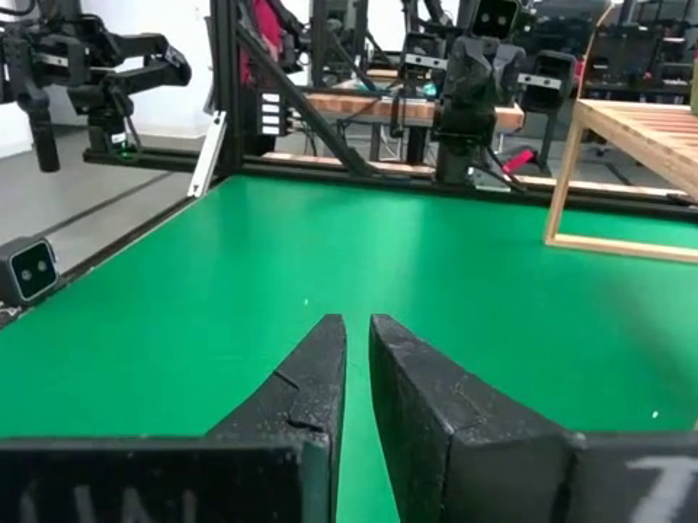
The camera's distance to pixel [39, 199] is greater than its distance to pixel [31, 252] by 2964 mm.
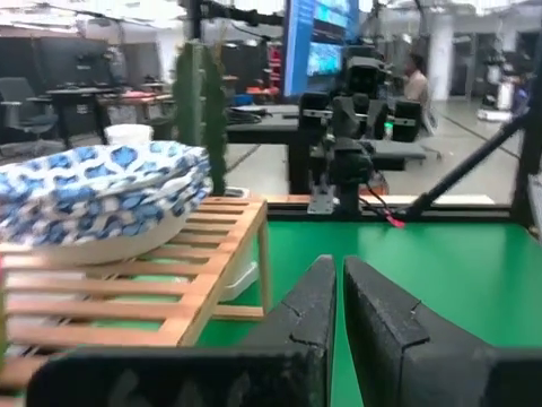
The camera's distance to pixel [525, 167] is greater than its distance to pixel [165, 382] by 661 mm.
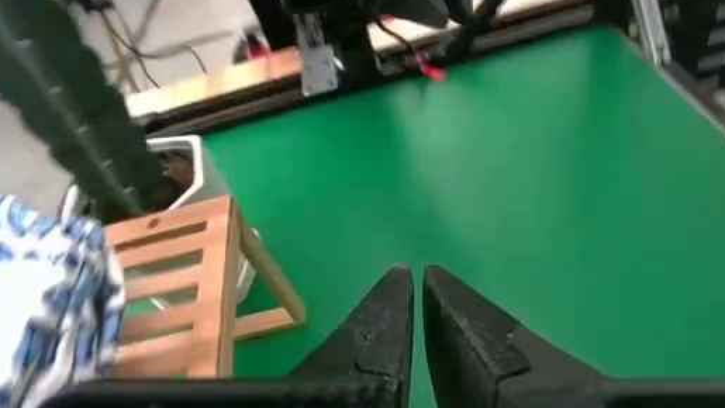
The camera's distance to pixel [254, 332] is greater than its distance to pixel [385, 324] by 364 mm.
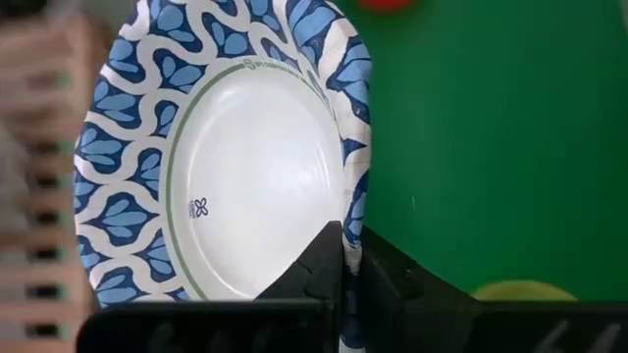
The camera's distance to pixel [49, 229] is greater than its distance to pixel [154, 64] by 80 mm.
